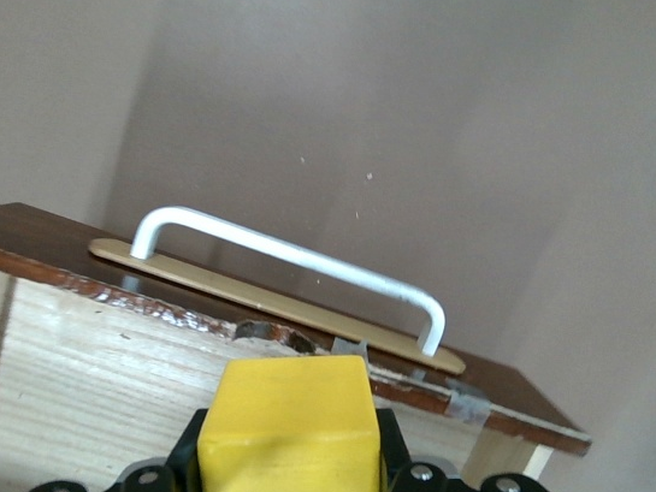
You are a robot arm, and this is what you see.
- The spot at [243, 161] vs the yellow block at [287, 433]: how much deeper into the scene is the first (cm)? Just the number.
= 23.8
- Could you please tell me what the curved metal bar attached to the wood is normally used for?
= Gripping to pull or lift
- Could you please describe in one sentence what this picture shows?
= A tilted close-up view shows a pale metal handle on a light strip fixed to a dark brown wooden surface, with a yellow block and black parts in the foreground and a plain greyish wall behind.
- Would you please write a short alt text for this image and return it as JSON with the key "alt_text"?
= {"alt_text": "Tilted close-up of a wooden piece with a metal fitting, seen past a yellow block against a plain wall"}
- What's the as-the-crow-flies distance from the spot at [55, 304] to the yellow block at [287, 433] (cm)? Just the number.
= 19.9
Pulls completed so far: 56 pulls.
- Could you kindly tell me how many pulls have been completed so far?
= 56 pulls
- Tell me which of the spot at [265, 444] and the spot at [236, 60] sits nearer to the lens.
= spot at [265, 444]
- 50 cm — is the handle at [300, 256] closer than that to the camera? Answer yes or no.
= Yes
